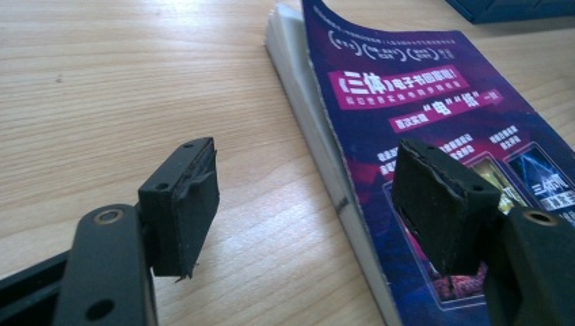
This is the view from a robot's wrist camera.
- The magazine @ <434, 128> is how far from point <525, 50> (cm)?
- It comes to 20.2 centimeters.
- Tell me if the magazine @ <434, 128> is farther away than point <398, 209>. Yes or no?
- yes
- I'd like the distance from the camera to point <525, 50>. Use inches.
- The depth is 11.3 inches.
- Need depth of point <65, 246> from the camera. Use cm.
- 11.0 centimeters, roughly.
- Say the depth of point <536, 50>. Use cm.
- Close to 29.3 centimeters.
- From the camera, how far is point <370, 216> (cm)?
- About 12.9 centimeters.
